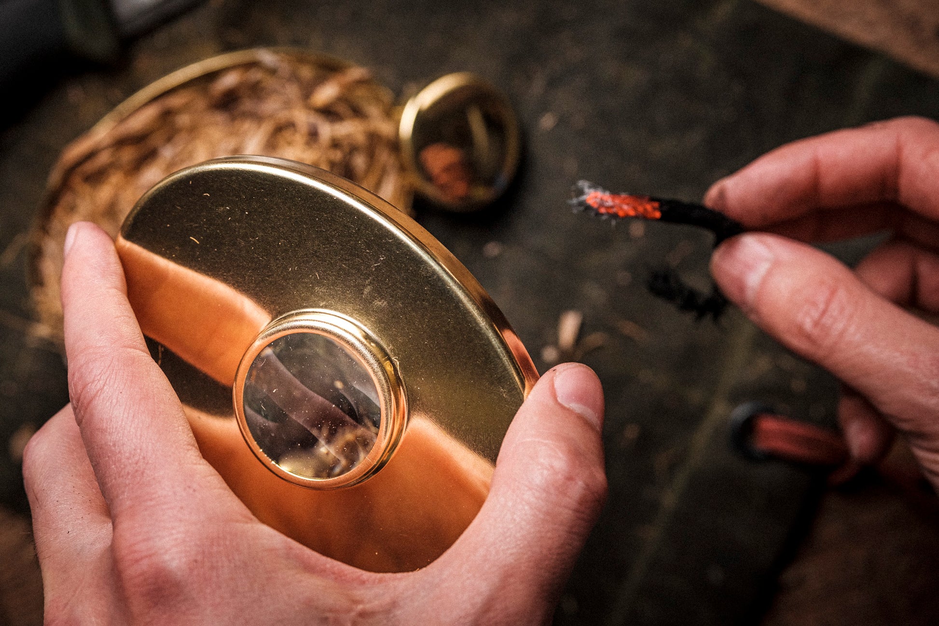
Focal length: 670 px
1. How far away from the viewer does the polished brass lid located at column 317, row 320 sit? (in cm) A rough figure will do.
Approx. 13 centimeters
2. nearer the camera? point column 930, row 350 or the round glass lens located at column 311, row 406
The round glass lens located at column 311, row 406
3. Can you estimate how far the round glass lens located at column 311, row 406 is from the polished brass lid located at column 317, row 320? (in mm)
Approx. 17 millimeters
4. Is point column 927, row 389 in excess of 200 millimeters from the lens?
No
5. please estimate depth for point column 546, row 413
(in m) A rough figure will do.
Approx. 0.13 meters
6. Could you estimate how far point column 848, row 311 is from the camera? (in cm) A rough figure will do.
Approx. 16 centimeters
